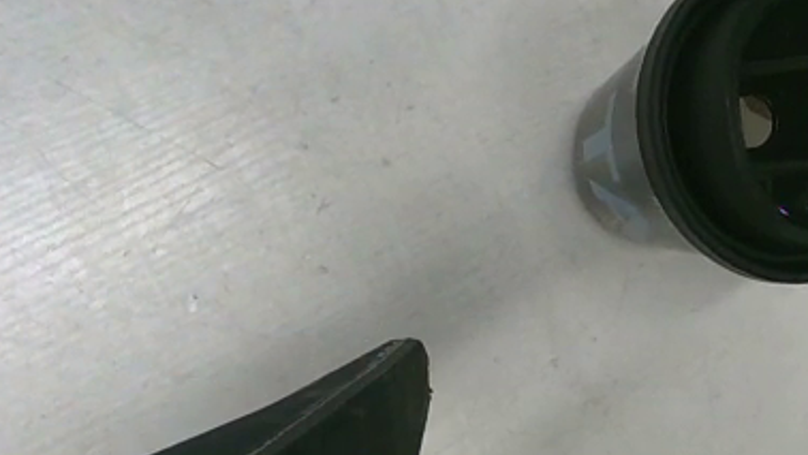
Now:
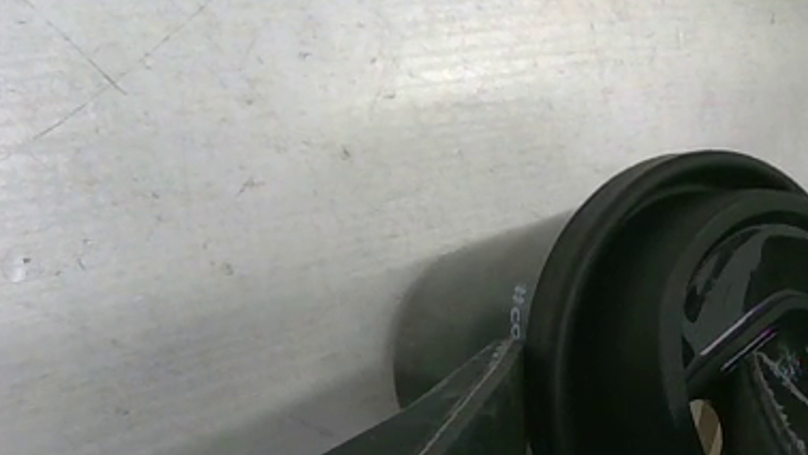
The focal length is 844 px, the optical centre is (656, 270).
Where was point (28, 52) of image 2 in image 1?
[156, 161]
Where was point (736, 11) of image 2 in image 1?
out of view
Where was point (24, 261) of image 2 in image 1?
[194, 298]
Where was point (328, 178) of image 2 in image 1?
[378, 185]
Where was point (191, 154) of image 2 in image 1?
[277, 197]
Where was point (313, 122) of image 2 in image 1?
[356, 147]
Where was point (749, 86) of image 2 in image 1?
out of view
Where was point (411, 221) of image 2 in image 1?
[451, 198]
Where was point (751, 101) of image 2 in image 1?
out of view
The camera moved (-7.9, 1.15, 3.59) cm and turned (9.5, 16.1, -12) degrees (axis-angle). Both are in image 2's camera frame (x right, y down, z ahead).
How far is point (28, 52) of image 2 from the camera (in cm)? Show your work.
Same point in image 1: (156, 161)
Lens distortion: too large to triangulate
Depth ≈ 16.4 cm
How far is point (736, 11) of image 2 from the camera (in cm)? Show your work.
Same point in image 1: out of view, so can't triangulate
Depth ≈ 31.1 cm
